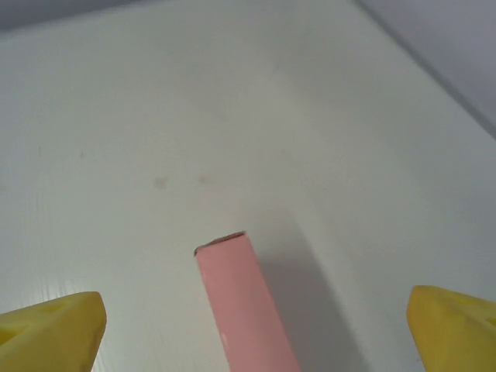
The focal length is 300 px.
Prompt: Robot: what's my move to the paper box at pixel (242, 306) in my own frame, on all axes?
Response: Left by 0.6 centimetres, down by 8.8 centimetres, forward by 7.7 centimetres

